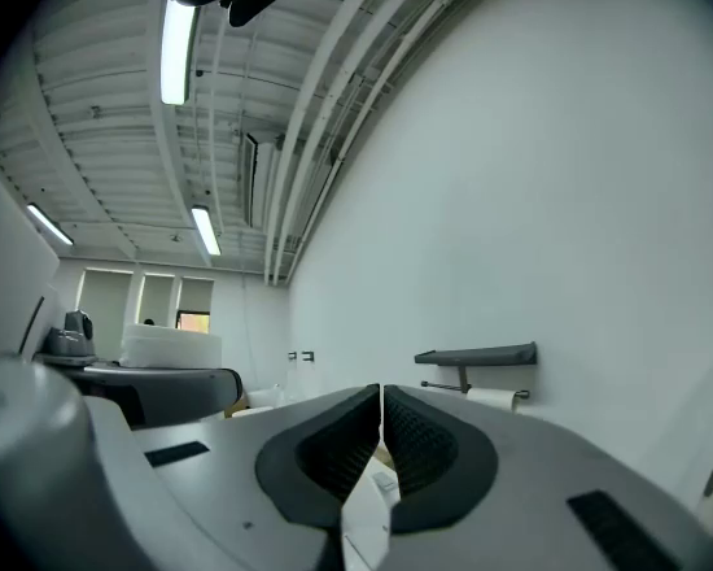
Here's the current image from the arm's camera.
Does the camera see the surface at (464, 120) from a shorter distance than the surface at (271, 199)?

yes

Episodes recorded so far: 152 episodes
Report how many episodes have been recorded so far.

So far, 152 episodes have been recorded.

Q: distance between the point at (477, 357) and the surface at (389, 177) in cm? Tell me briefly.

Looks like 100.0 centimeters.

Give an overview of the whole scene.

A wide-angle view looks past a grey gripper with dark textured fingers into a pale room. A grey ledge with a bar below it is fixed to the wall on the right, and grey equipment stands on the left. Windows are visible at the far end, and bright lights hang overhead.

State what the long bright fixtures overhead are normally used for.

They are normally used to light up the room.

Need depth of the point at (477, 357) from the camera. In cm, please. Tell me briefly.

Estimated at 36.5 centimeters.

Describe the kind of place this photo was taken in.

It is an indoor room with plain pale walls and a high white ceiling with exposed beams and pipes.

